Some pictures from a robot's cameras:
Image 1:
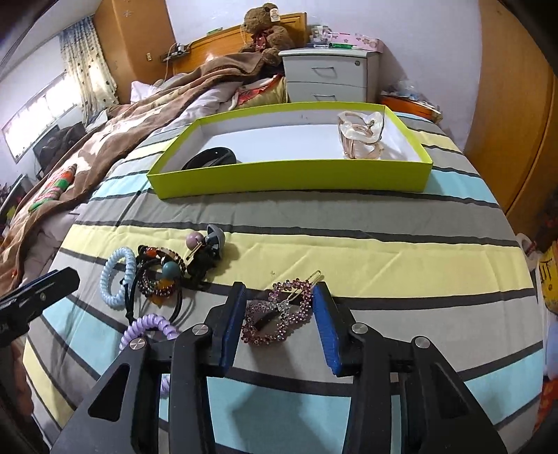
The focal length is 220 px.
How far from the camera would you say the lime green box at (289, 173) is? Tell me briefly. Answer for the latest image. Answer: Roughly 0.169 meters.
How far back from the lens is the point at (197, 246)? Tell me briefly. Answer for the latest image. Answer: Estimated at 0.139 meters.
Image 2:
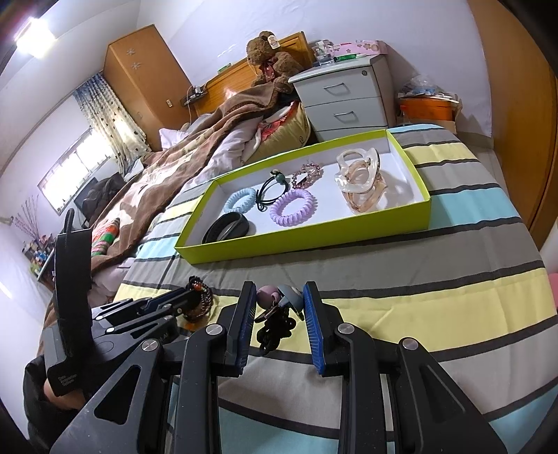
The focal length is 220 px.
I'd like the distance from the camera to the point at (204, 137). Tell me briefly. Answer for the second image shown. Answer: It's 1.058 meters away.
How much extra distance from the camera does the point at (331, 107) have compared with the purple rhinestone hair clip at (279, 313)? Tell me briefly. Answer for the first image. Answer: It's 0.127 meters farther away.
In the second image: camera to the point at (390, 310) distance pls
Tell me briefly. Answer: Roughly 0.127 meters from the viewpoint.
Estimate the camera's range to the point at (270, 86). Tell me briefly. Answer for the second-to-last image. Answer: 0.840 meters.
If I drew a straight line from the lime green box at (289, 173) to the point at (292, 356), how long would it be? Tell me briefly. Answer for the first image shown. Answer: Roughly 0.133 meters.
